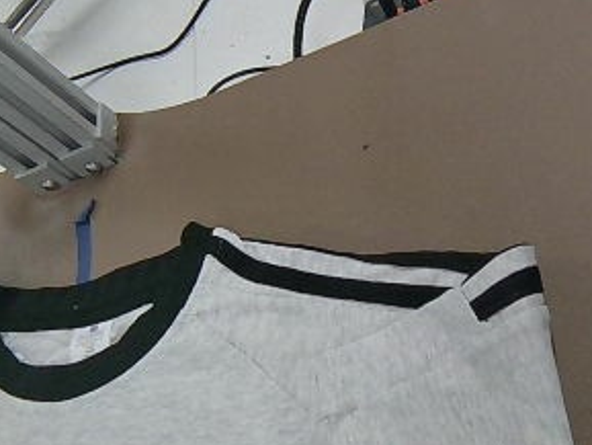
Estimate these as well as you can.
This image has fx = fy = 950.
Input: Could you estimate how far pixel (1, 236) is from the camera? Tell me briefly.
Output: Looks like 62.3cm.
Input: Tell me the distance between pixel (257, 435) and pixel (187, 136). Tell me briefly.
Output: About 20.2cm.
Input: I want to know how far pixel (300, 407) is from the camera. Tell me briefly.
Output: 45.3cm.
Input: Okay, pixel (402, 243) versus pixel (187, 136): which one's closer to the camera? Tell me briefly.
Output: It looks like pixel (402, 243) is nearer.
